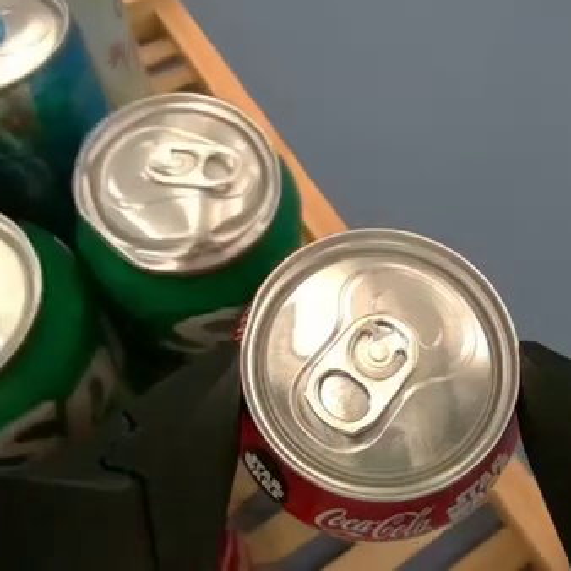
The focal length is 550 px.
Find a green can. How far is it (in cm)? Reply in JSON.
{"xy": [183, 183], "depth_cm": 14.0}
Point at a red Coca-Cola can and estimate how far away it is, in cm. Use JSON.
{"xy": [379, 358], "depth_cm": 10.3}
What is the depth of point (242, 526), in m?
0.22
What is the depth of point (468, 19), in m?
0.37
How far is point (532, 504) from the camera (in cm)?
21.8
